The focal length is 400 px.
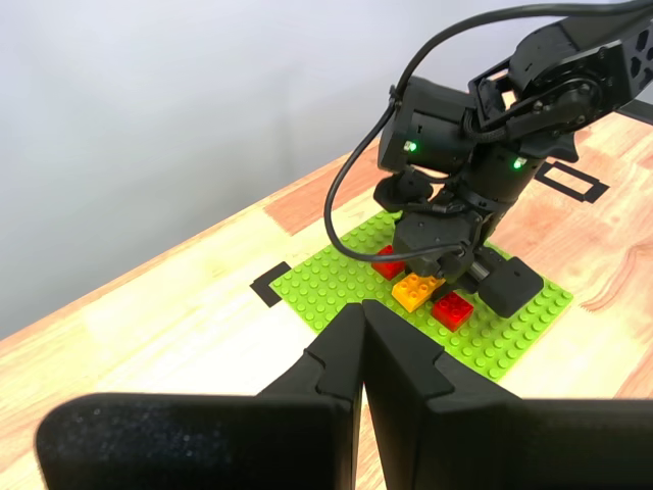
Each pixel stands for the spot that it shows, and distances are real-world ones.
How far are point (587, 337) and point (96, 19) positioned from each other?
3.211ft

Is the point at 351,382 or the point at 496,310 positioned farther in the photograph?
the point at 496,310

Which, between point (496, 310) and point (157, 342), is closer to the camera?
point (496, 310)

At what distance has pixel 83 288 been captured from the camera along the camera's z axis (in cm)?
110.0

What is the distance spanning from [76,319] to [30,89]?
0.571m

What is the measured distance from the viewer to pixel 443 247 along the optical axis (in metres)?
0.344

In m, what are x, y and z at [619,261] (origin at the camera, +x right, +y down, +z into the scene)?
(0.372, 0.022, 0.498)

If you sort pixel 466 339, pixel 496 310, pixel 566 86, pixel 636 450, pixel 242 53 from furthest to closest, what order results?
pixel 242 53 → pixel 466 339 → pixel 496 310 → pixel 566 86 → pixel 636 450

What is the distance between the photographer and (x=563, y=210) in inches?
22.30

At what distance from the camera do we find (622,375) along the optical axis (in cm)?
39.8

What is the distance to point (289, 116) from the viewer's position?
1227mm

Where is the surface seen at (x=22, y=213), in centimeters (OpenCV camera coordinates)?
(-67.9, -6.9, 89.8)

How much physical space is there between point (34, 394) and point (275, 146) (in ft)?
3.190

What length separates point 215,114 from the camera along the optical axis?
1.065 metres

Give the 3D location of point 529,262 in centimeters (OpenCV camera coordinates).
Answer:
(25.9, 2.4, 50.4)

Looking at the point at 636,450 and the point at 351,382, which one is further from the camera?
the point at 351,382

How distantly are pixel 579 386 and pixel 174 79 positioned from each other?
3.206 ft

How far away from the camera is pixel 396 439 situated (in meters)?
0.073

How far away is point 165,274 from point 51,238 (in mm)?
648

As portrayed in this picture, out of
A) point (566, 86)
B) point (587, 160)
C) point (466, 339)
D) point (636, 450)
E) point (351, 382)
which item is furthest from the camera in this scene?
point (587, 160)

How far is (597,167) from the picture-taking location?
629 mm

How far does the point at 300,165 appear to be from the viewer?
4.503 feet

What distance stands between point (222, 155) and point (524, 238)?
871 mm
